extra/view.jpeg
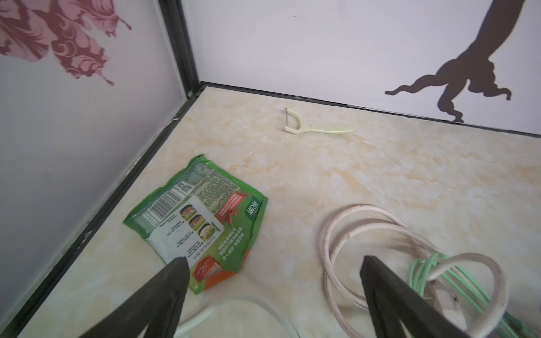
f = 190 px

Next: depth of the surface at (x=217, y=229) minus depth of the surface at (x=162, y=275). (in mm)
150
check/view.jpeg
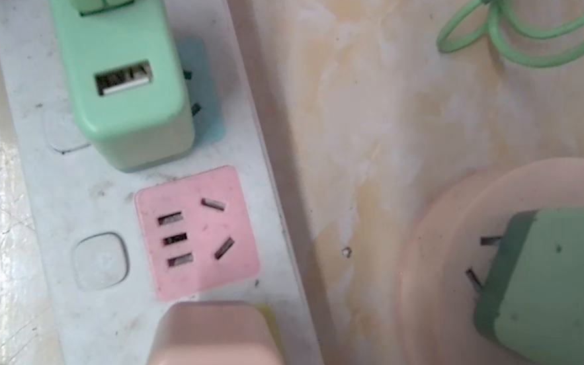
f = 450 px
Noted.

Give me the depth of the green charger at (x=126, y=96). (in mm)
93
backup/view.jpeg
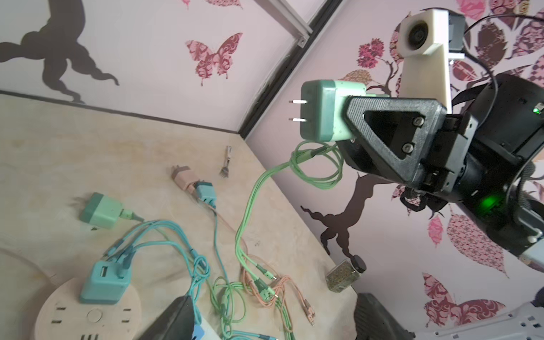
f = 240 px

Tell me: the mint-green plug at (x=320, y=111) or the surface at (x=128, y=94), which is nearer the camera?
mint-green plug at (x=320, y=111)
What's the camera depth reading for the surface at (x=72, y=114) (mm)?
496
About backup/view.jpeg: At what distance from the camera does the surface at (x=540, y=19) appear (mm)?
534
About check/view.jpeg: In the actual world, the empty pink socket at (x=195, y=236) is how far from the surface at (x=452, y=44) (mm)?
130
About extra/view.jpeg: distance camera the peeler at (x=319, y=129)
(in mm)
359
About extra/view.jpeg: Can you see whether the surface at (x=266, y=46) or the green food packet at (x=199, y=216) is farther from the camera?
surface at (x=266, y=46)
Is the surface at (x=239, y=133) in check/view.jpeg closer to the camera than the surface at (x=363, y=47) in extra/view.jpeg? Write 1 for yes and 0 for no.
1
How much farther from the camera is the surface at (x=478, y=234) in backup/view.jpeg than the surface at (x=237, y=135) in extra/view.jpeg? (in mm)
267
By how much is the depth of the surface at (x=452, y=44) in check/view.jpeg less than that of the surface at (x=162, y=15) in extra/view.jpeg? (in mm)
163
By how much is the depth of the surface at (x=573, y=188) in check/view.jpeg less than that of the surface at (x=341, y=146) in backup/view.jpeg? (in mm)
52
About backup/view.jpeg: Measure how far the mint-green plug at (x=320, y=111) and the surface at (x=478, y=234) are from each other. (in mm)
689
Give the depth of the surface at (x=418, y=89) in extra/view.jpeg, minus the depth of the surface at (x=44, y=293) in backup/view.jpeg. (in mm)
131
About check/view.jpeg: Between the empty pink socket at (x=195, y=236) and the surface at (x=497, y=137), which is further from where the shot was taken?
surface at (x=497, y=137)
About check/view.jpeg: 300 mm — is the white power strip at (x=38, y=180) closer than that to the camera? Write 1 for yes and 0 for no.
1
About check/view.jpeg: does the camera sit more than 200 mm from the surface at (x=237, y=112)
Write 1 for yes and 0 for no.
0
